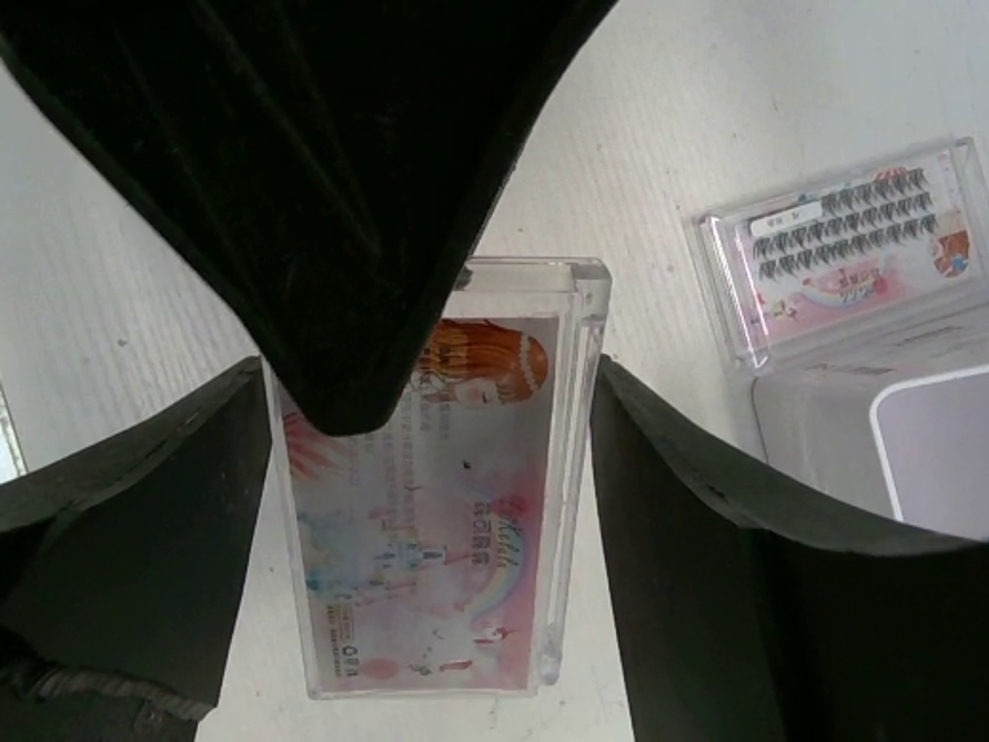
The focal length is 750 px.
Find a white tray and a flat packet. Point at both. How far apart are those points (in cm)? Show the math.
White tray: pixel (978, 448), depth ≈ 29.1 cm
Flat packet: pixel (446, 533), depth ≈ 15.1 cm
Gap in the image plane ≈ 20.7 cm
Depth gap = 29.1 - 15.1 = 14.0 cm
Total distance = √(gap in the image plane² + depth gap²) = √(20.7² + 14.0²) = 25.0 cm
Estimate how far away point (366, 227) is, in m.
0.09
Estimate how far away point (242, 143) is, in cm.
8.6
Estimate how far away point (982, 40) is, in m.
0.31
